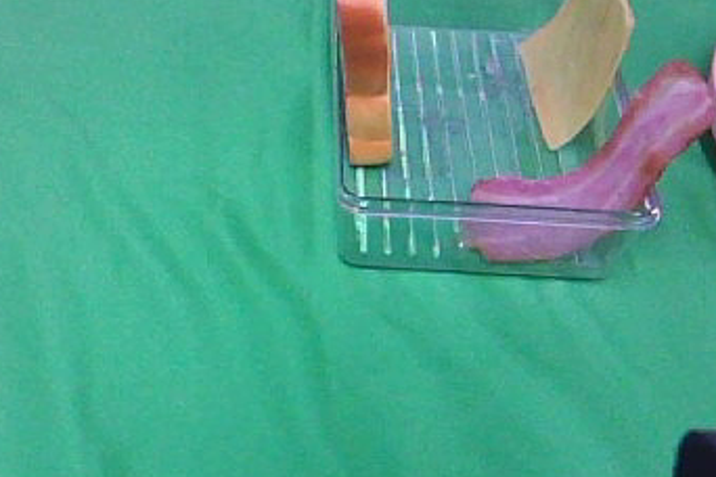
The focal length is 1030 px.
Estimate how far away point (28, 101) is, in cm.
52.2
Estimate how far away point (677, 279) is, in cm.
46.8
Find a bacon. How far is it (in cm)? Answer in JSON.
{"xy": [668, 111], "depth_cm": 43.0}
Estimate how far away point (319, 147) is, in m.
0.51
